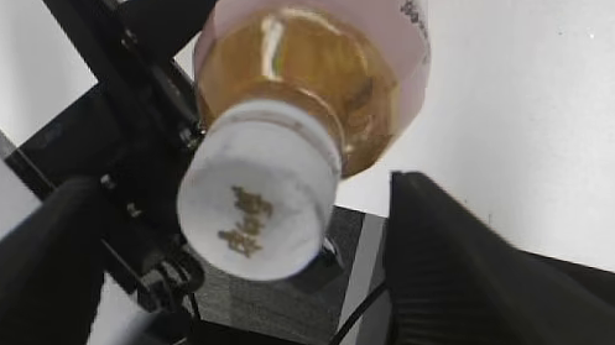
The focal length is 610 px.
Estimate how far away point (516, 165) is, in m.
0.318
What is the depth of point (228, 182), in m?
0.120
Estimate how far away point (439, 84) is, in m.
0.322
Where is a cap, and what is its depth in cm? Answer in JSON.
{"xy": [258, 189], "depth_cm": 11.9}
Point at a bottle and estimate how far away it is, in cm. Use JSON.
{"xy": [313, 50], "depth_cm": 14.7}
